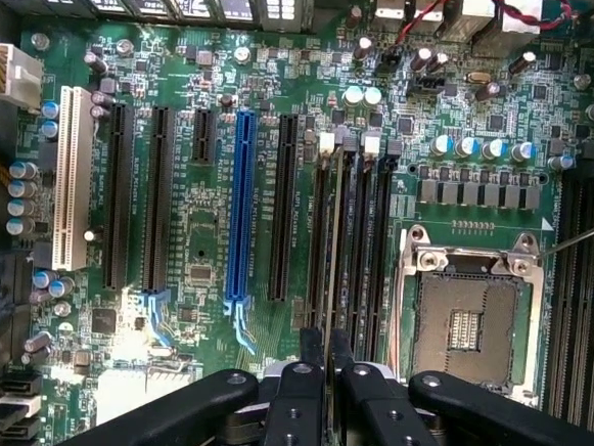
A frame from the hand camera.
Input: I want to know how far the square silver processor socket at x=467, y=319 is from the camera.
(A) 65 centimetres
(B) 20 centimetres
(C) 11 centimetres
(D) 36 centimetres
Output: (B) 20 centimetres
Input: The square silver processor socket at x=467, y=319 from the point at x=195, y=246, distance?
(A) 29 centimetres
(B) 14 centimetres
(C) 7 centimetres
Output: (B) 14 centimetres
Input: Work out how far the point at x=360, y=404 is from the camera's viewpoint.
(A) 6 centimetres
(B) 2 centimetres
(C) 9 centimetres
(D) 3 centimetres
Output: (C) 9 centimetres
